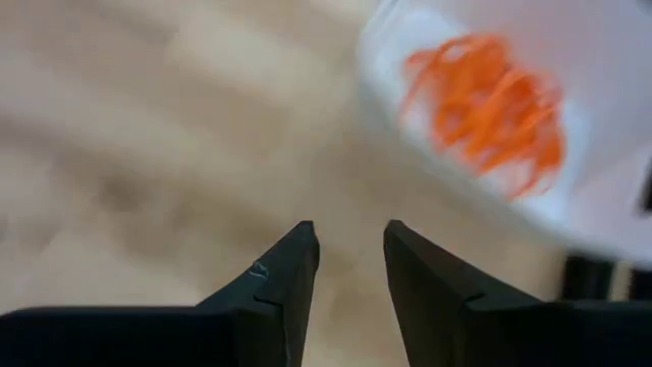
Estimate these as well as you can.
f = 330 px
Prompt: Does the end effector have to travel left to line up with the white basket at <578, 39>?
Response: no

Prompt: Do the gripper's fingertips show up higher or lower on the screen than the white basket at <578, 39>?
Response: lower

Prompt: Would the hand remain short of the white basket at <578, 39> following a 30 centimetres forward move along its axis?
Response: no

